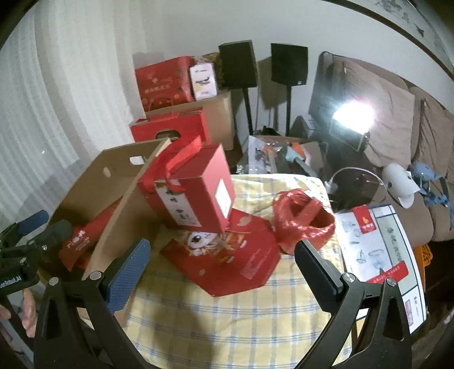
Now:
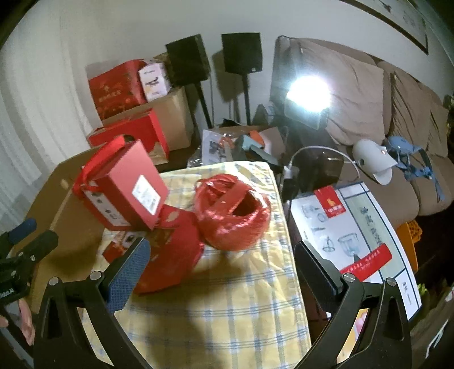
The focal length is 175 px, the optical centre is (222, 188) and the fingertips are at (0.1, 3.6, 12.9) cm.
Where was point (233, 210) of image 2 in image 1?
[311, 221]
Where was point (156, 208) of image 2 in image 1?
[228, 211]
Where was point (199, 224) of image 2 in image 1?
[278, 231]
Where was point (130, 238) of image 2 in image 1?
[196, 238]
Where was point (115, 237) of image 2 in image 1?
[178, 235]
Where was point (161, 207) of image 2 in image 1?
[231, 211]
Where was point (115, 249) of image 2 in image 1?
[179, 248]
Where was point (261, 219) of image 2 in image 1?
[332, 231]
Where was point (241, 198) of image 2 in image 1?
[316, 212]
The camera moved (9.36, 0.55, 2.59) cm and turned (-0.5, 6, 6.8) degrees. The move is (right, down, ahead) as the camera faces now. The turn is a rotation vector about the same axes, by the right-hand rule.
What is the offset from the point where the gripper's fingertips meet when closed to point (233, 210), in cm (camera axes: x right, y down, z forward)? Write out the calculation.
Match in image 1: (311, 221)
Lens distortion: too large to triangulate
Depth ≈ 21.0 cm
Right of the camera = (x − centre x) × depth / focal length = (233 − 222) × 21.0 / 175 = 1.3 cm
Down from the camera = (y − centre y) × depth / focal length = (210 − 188) × 21.0 / 175 = 2.6 cm
Offset = (right, down, depth) − fingertips = (1.3, 2.6, 21.0) − (0.1, 3.6, 12.9) = (1.2, -1.0, 8.1) cm
Between the fingers? no
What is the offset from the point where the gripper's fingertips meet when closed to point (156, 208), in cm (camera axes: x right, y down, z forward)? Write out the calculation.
Match in image 1: (228, 211)
Lens distortion: too large to triangulate
Depth ≈ 27.9 cm
Right of the camera ≈ -11.2 cm
Down from the camera ≈ 3.4 cm
Offset = (right, down, depth) − fingertips = (-11.2, 3.4, 27.9) − (0.1, 3.6, 12.9) = (-11.3, -0.2, 15.0) cm
Between the fingers? no
